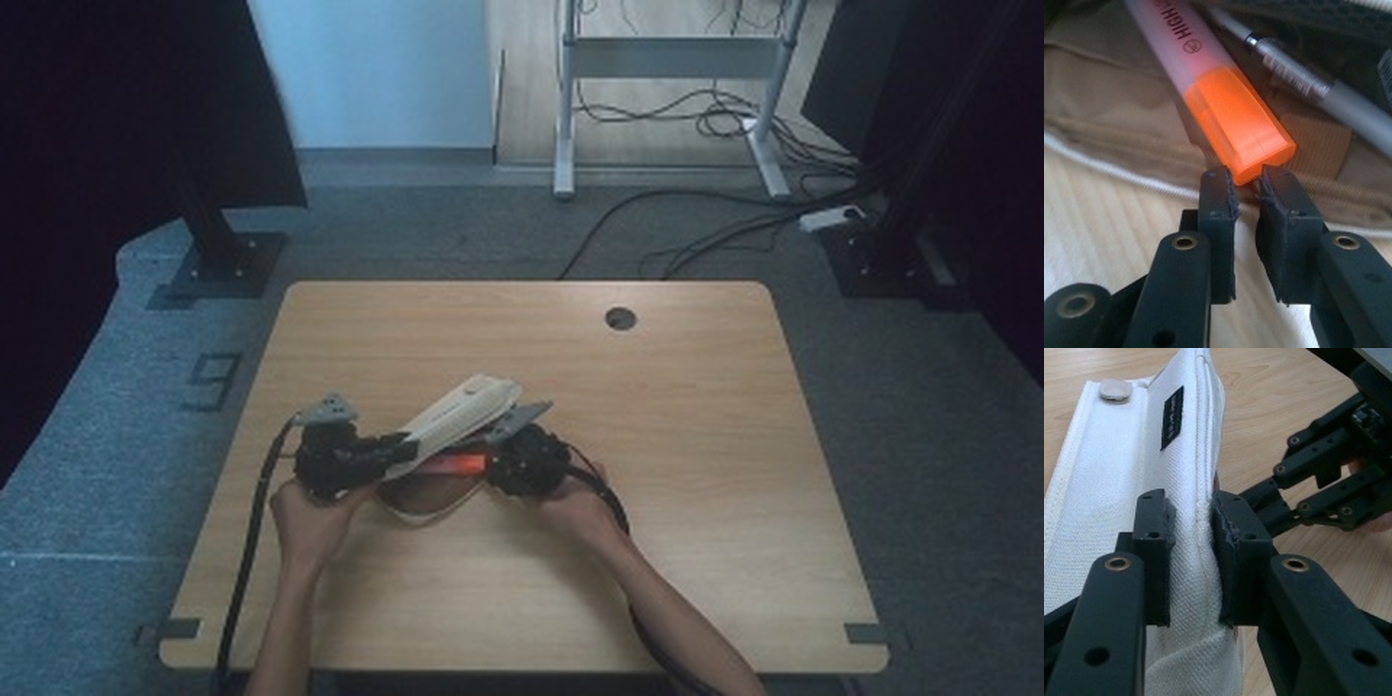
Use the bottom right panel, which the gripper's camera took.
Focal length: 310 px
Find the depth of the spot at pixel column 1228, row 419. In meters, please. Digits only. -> 0.327
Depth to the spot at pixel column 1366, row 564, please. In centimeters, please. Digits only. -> 27.2
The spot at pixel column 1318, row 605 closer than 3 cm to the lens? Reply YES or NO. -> NO
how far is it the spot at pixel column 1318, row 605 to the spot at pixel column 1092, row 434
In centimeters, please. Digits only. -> 20.6
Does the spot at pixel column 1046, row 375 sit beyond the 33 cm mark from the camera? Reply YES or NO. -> NO
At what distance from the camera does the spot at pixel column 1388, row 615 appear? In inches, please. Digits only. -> 9.7
